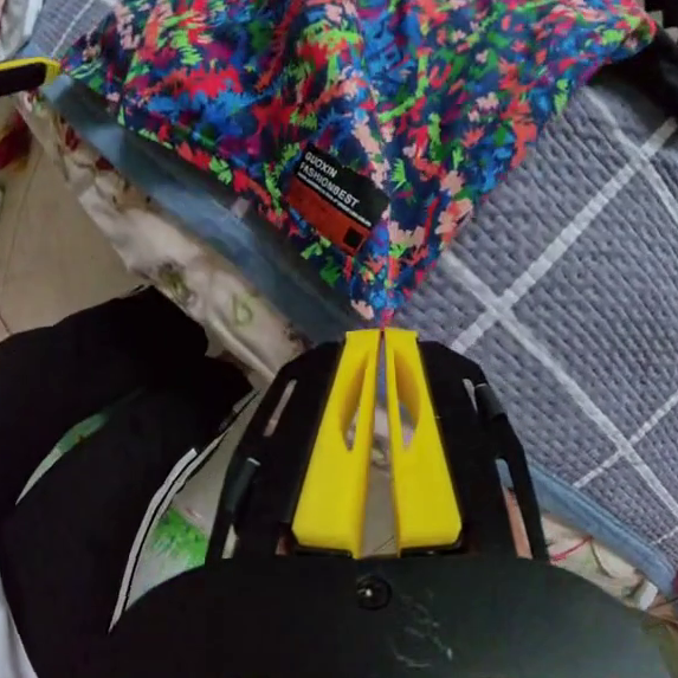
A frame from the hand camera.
Q1. If I'm looking through this camera, how far away is point [465, 285]?
A1. 7.4 in

Q2. What's farther from the viewpoint: point [276, 275] or point [476, 225]?
A2. point [276, 275]

Q3. camera to point [654, 189] distance pls
A3. 5.4 in

